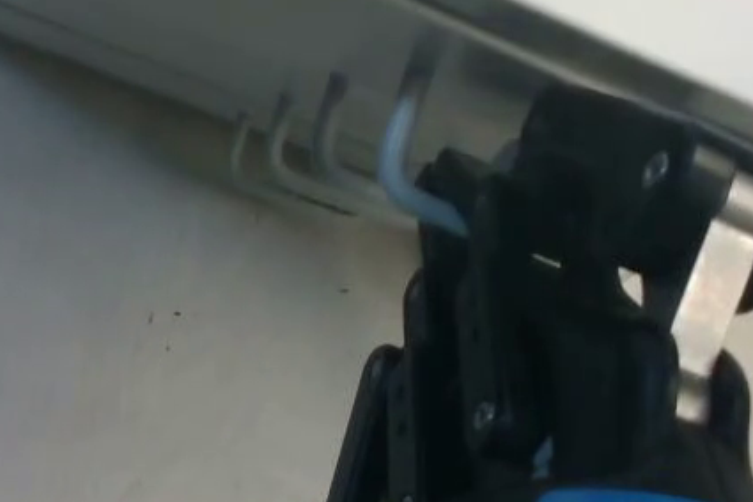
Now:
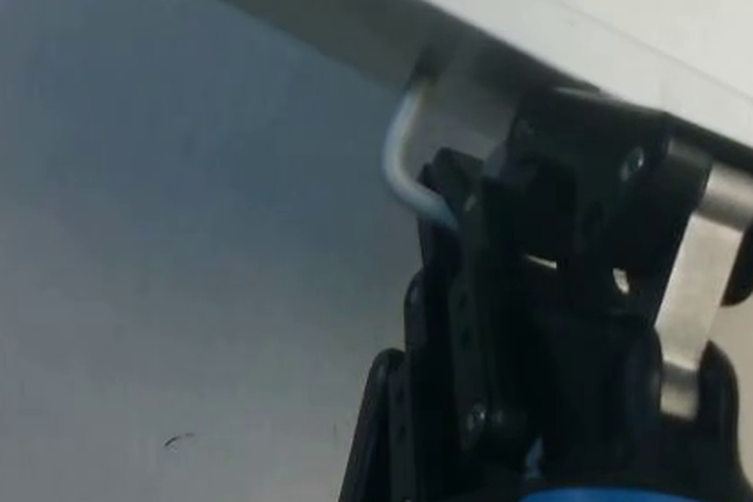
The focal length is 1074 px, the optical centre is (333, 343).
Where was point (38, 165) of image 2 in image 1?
out of view
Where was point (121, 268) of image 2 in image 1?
out of view
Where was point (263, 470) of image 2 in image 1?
out of view
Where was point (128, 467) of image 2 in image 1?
out of view
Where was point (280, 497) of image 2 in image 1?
out of view
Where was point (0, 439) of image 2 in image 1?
out of view
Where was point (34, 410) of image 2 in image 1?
out of view
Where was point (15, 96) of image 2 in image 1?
out of view
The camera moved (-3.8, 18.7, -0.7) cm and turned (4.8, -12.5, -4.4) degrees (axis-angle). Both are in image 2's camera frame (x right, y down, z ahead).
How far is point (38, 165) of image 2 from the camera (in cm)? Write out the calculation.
In image 1: out of view, so can't triangulate
Estimated depth ≈ 52.6 cm
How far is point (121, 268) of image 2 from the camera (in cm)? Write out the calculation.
In image 1: out of view, so can't triangulate
Estimated depth ≈ 52.9 cm
